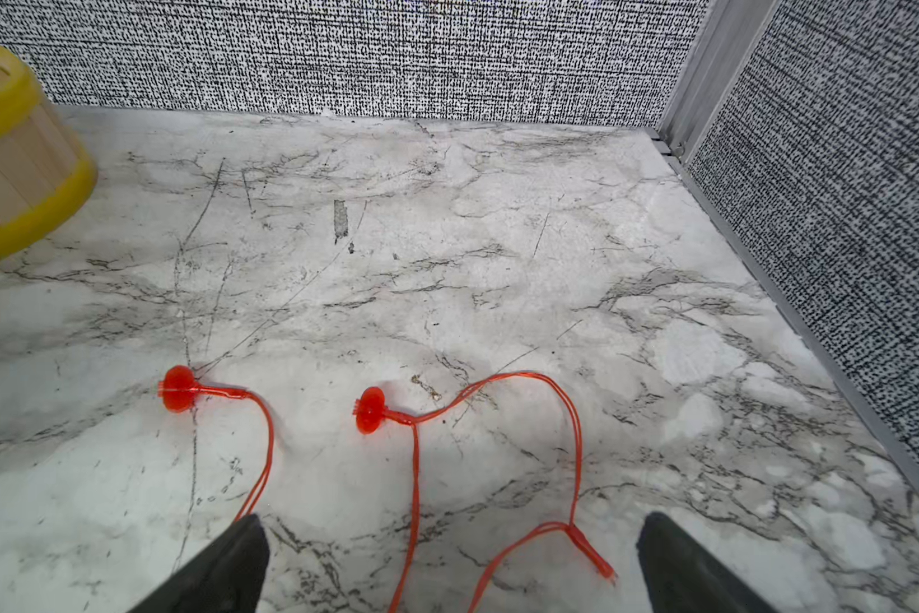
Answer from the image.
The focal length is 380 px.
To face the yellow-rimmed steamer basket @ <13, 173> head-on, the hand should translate 26.1 centimetres to the left and 6.4 centimetres up.
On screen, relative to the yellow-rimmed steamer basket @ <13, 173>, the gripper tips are lower.
